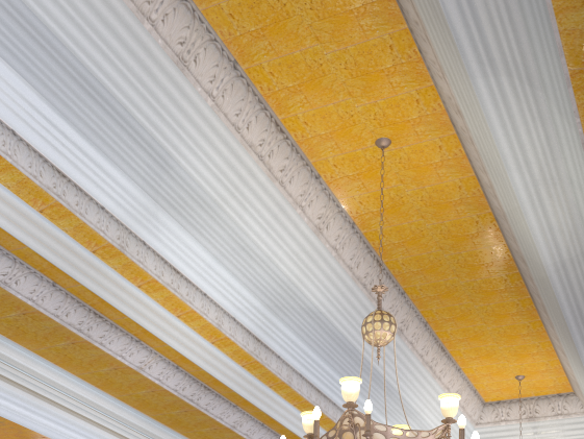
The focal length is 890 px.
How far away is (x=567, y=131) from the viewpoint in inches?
182

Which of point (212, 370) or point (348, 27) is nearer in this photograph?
point (348, 27)

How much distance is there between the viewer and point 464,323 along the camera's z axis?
25.5ft

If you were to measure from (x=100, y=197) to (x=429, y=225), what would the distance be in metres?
2.42

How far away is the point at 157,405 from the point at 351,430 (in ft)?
7.64

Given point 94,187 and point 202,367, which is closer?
point 94,187

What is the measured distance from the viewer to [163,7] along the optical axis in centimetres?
473

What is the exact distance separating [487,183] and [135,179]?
210 cm

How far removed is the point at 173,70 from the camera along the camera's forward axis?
16.0 ft

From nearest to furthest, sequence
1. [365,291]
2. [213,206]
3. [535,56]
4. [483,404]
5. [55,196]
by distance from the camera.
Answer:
[535,56]
[55,196]
[213,206]
[365,291]
[483,404]

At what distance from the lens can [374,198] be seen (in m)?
6.23

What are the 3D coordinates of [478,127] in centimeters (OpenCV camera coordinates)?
(94, -43, 500)

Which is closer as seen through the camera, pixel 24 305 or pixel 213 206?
pixel 24 305

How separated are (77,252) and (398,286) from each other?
295 cm

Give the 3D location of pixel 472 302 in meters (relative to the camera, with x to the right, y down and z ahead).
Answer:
(1.45, 0.65, 7.45)

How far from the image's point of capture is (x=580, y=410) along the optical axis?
9024mm

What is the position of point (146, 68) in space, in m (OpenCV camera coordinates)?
(-0.71, -0.69, 4.75)

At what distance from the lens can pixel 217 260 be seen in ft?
19.3

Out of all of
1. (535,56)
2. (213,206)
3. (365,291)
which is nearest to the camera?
(535,56)

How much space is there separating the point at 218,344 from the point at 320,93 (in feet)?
5.87

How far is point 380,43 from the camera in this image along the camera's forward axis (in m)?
5.06

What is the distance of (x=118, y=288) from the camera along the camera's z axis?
5353 millimetres

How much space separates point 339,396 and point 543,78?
389 cm
